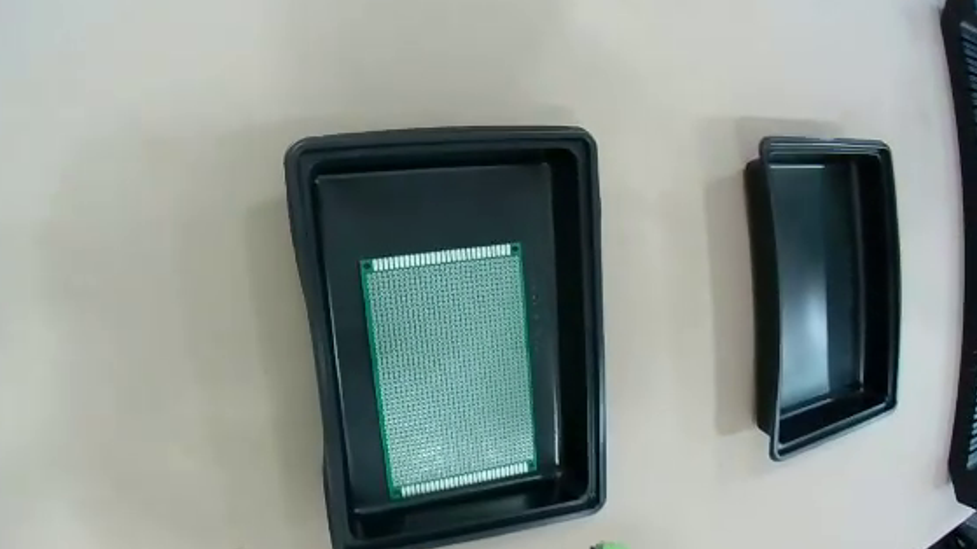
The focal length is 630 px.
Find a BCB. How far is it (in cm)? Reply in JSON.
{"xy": [448, 368], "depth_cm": 30.6}
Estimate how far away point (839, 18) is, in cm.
32.7
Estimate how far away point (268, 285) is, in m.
0.28
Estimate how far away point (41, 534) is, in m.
0.27
